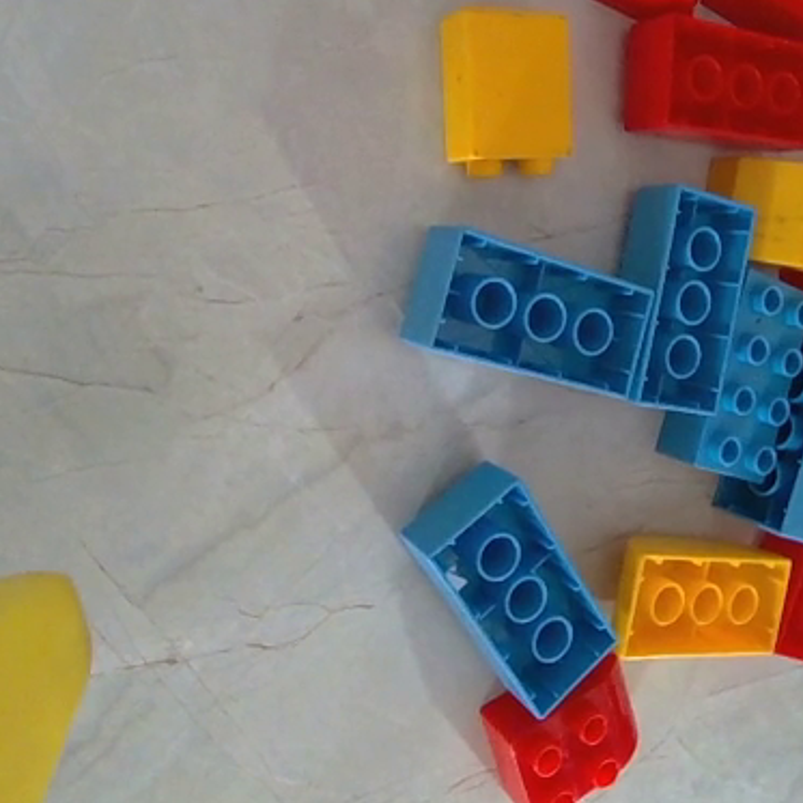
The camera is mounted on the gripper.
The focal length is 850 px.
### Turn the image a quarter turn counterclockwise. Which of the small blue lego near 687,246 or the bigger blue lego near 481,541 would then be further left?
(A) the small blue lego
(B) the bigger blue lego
A

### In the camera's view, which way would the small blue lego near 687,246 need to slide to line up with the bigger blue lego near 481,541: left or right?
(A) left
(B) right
A

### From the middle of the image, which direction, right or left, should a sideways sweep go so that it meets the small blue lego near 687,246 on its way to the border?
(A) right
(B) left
A

